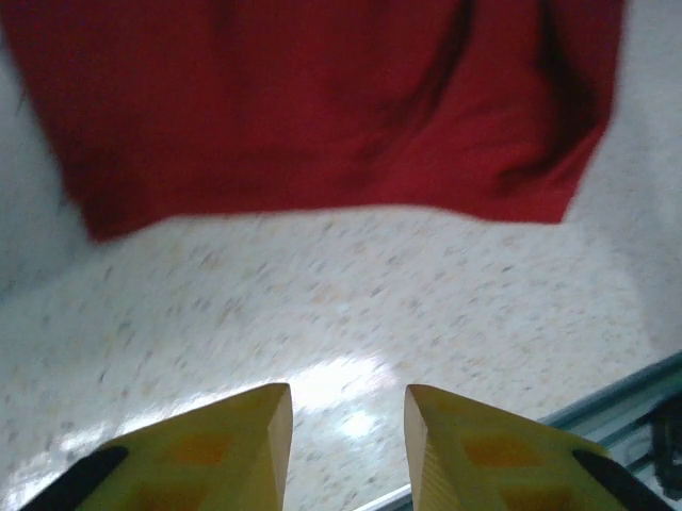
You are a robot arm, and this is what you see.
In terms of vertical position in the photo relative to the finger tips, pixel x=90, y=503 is further down.
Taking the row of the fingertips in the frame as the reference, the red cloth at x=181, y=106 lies above it.
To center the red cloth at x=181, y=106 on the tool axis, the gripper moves 61 millimeters to the left and 52 millimeters up.
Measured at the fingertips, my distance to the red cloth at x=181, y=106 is 122 millimeters.
